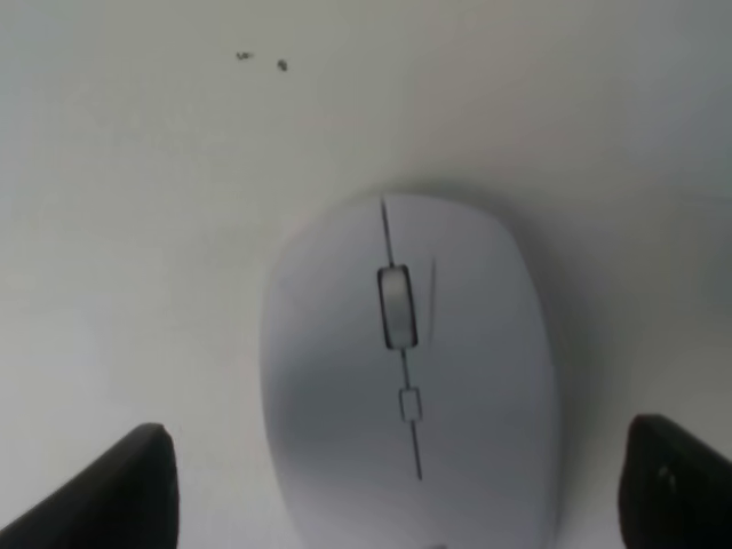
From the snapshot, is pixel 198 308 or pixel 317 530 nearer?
pixel 317 530

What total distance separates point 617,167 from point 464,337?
56mm

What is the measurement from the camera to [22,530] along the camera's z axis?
0.254 ft

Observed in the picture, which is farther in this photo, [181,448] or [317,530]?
[181,448]

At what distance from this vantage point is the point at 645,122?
155 mm

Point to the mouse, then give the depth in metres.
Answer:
(406, 366), 0.136 metres

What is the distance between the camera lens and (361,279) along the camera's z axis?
0.459 ft

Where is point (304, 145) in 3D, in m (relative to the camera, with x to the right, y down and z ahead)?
(-0.013, -0.028, 0.157)

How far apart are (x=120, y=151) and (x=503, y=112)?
86mm

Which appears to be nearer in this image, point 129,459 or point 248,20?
point 129,459

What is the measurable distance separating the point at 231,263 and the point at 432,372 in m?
0.055

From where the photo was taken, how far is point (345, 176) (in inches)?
6.19

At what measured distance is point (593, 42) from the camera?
0.154m

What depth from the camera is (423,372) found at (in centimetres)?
13.5

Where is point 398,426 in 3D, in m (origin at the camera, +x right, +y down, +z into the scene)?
(0.007, 0.030, 0.135)

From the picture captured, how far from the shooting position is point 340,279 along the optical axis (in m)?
0.141

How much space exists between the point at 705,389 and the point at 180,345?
0.122 meters

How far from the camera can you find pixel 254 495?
0.167 metres
